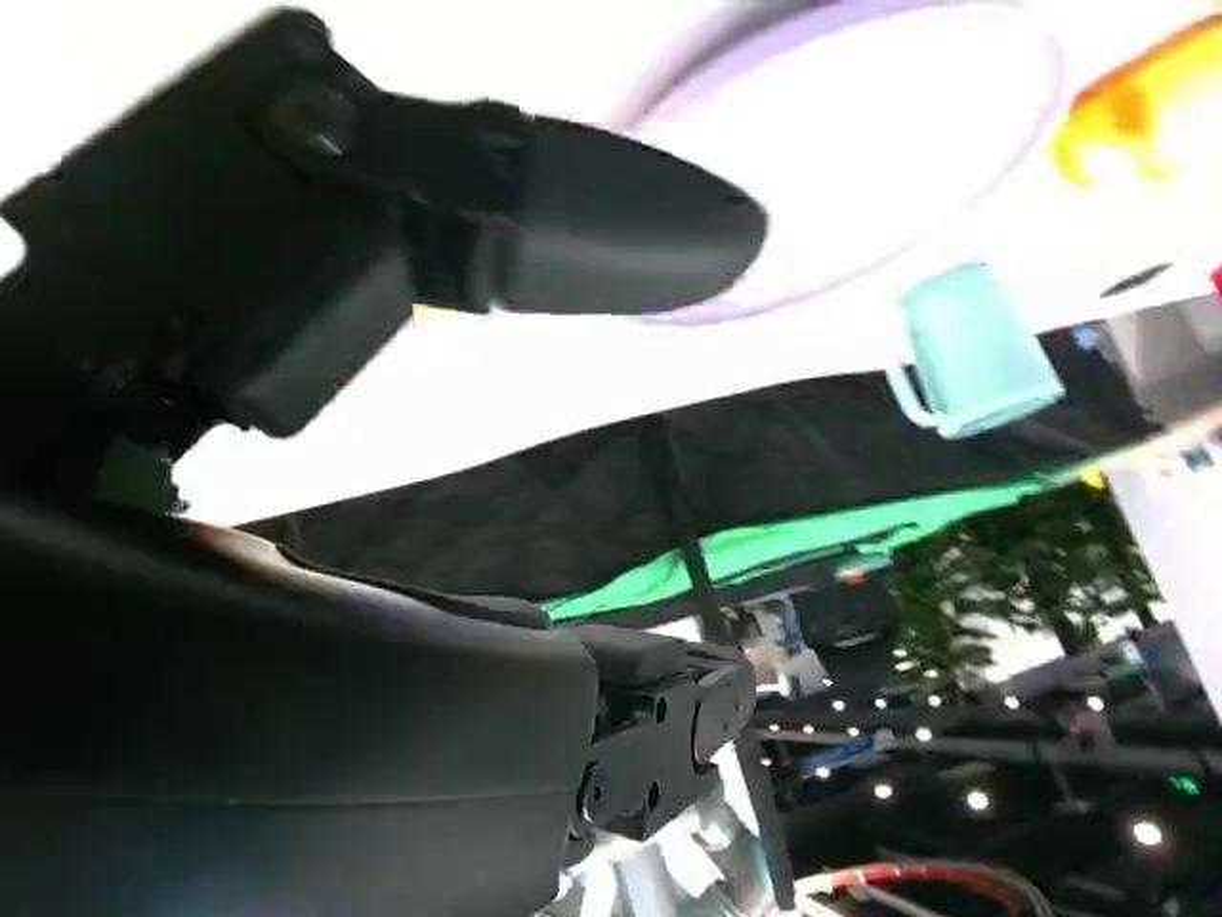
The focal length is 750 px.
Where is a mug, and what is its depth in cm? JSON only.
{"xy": [972, 352], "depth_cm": 46.6}
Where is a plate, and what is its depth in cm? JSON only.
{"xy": [860, 134], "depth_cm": 29.4}
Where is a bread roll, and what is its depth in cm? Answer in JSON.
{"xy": [1146, 115], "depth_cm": 30.5}
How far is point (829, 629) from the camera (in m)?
3.137
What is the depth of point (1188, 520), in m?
2.058
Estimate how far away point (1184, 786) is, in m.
3.969
